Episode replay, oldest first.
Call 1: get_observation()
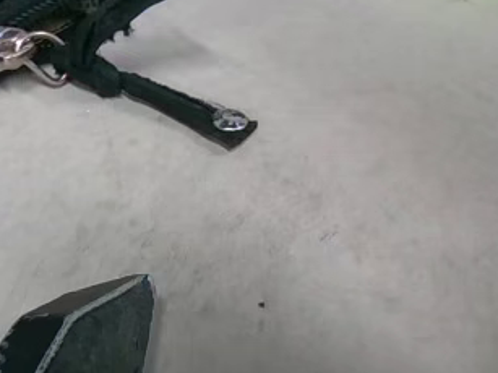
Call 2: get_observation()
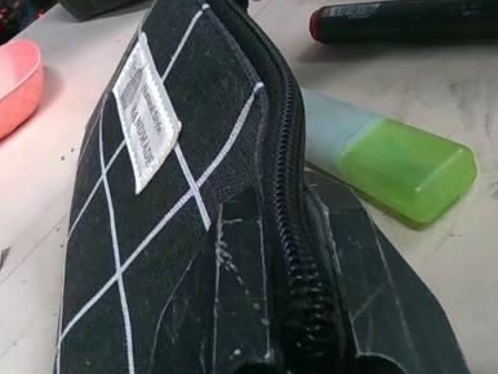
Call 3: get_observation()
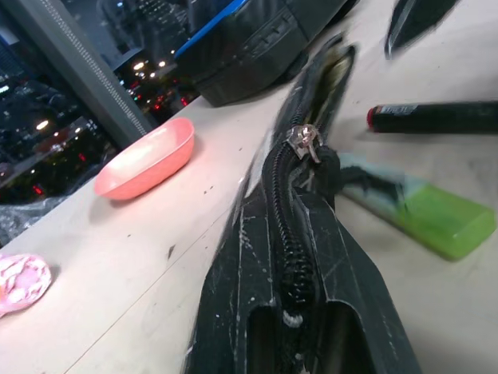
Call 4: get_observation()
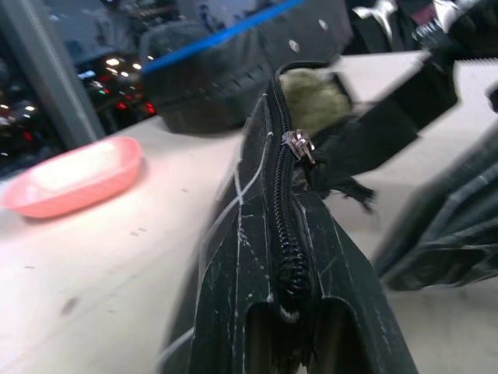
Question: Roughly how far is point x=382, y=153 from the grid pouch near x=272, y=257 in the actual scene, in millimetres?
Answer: 92 mm

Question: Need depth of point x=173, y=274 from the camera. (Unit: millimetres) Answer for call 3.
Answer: 230 mm

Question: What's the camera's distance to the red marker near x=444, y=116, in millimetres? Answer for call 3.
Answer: 196 mm

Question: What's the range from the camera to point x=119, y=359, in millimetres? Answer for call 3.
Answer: 185 mm

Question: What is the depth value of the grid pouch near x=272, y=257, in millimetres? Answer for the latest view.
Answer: 64 mm

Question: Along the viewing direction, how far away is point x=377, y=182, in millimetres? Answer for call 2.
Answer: 152 mm

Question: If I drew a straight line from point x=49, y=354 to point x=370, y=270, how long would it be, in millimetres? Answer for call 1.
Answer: 63 mm

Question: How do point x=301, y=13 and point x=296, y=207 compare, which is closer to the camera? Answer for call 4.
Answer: point x=296, y=207

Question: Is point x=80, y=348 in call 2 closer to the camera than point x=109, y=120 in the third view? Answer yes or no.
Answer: yes

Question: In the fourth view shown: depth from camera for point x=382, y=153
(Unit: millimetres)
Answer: 133 mm

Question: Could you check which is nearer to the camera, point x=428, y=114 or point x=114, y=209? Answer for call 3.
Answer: point x=428, y=114

